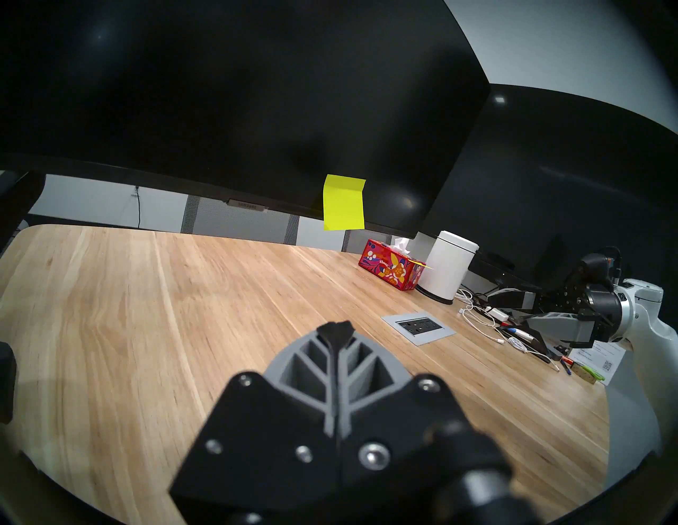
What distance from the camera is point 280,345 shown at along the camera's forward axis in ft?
1.351

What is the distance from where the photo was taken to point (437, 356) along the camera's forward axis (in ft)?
1.868

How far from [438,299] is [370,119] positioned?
0.870 meters

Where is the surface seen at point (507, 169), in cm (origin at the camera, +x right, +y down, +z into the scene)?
(85.2, -45.7, 119.9)

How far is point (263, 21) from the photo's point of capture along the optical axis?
187mm

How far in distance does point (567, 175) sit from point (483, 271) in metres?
0.596

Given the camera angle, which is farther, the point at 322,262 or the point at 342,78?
the point at 322,262

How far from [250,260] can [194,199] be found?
355mm

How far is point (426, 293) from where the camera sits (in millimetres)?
1037

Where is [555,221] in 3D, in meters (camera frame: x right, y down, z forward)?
(0.985, -0.175, 1.035)

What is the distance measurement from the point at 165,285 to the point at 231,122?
0.350 meters

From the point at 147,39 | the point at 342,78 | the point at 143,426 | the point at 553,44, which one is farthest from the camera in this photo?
the point at 553,44

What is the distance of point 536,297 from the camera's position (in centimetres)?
34.0

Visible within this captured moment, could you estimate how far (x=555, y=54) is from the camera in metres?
1.070

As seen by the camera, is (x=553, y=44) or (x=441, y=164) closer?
(x=441, y=164)

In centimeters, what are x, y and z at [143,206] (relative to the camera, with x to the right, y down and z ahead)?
(-166.9, -46.6, 202.9)

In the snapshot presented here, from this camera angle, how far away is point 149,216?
2.085 meters

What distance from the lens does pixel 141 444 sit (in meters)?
0.190

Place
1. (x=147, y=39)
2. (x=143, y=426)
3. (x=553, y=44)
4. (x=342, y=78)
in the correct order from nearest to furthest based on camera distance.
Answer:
(x=147, y=39)
(x=143, y=426)
(x=342, y=78)
(x=553, y=44)

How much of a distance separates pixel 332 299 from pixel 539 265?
1034mm

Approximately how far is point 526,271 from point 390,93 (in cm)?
118.6

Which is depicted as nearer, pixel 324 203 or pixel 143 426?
pixel 143 426

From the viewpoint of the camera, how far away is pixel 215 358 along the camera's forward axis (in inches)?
13.10
